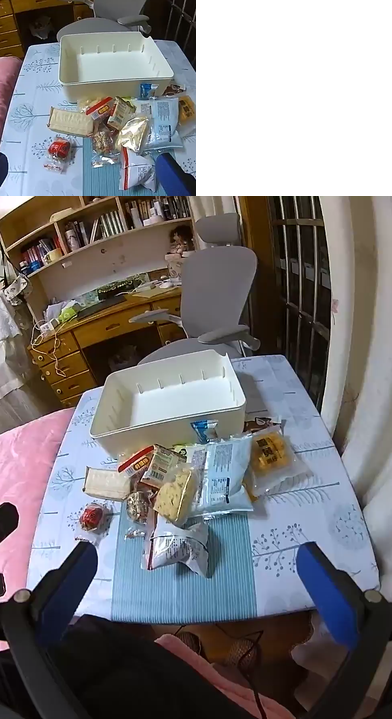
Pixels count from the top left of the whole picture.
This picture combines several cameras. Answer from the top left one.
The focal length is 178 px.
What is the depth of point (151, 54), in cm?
56.5
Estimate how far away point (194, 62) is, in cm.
78.5
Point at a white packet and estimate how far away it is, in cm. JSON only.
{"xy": [138, 172], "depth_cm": 30.9}
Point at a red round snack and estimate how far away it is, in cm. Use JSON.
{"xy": [59, 148], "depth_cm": 38.8}
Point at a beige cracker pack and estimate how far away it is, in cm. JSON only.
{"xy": [69, 122], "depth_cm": 44.0}
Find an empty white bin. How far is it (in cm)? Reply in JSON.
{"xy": [109, 65], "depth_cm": 59.6}
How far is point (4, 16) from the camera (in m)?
1.224
